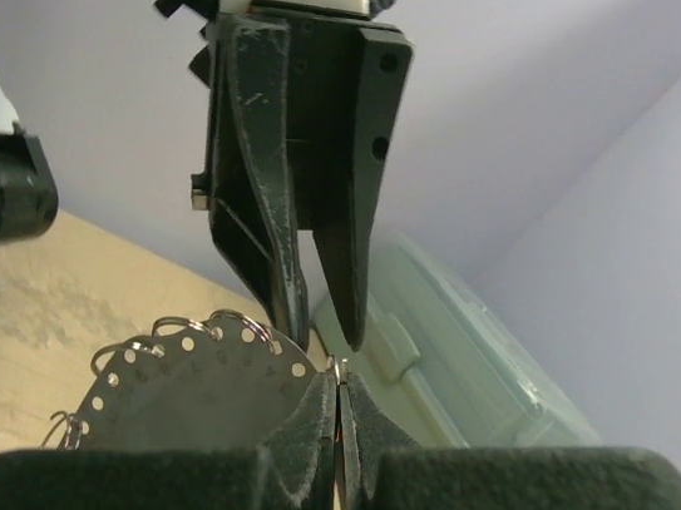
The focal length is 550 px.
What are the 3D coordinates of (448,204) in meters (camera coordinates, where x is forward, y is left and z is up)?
(0.913, -0.180, 0.084)

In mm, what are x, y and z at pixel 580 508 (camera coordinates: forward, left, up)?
(31, -14, -15)

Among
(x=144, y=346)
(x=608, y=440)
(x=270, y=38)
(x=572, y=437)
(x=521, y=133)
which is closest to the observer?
(x=144, y=346)

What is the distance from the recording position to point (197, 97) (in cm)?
66.9

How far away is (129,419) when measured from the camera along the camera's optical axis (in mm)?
154

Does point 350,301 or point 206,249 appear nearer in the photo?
point 350,301

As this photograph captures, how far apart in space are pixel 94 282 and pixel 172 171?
0.19 metres

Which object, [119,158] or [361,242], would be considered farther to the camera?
[119,158]

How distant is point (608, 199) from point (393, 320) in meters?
0.46

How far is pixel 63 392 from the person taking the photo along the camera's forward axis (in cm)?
43.3

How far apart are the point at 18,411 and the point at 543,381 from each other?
0.61 m

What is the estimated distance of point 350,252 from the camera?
0.21 m

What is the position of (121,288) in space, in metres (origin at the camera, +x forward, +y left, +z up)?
(0.606, 0.244, -0.038)

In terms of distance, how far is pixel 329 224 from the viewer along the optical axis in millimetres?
230

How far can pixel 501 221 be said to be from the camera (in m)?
0.97

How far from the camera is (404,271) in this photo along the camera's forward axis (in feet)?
2.69

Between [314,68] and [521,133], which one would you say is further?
[521,133]

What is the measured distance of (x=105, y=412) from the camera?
15.5 cm

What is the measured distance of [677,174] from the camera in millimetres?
860

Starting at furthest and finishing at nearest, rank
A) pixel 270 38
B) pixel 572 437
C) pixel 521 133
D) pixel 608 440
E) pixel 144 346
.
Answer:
pixel 521 133 > pixel 608 440 > pixel 572 437 > pixel 270 38 > pixel 144 346

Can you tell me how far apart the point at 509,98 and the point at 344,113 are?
0.70m

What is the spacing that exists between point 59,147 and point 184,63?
0.585 feet

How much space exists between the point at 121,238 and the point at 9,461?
0.71 meters
